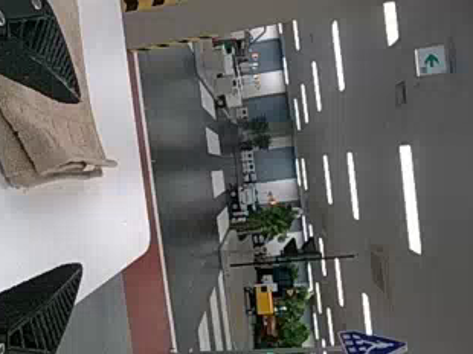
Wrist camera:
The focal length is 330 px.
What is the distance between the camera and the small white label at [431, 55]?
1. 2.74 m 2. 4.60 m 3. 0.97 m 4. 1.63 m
1
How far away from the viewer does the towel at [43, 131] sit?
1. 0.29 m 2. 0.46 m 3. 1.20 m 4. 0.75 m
1
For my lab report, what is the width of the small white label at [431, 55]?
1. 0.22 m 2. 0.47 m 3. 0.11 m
1
